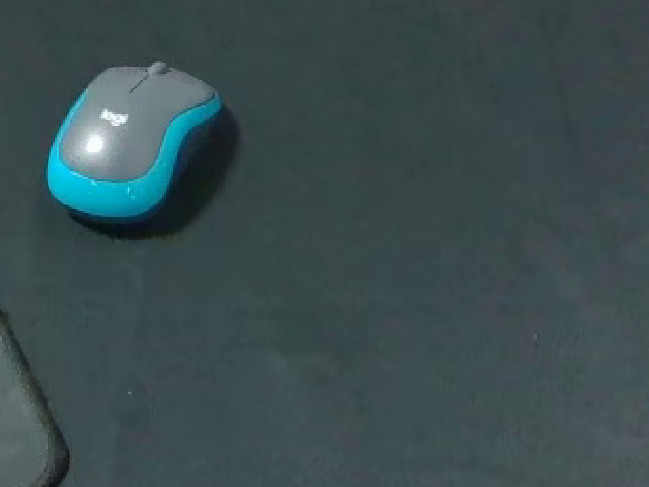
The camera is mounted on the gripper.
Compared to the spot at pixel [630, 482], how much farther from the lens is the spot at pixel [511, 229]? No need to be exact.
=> approx. 87 millimetres
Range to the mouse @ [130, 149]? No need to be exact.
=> approx. 483 millimetres
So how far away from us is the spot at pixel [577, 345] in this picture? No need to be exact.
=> approx. 465 millimetres
